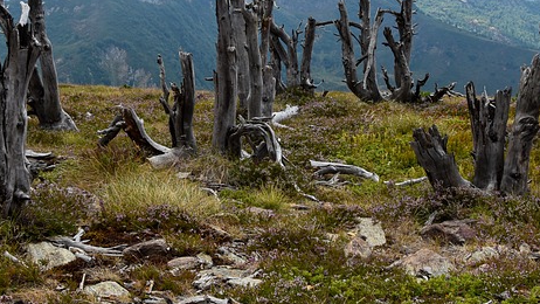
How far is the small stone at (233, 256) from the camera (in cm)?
707.0
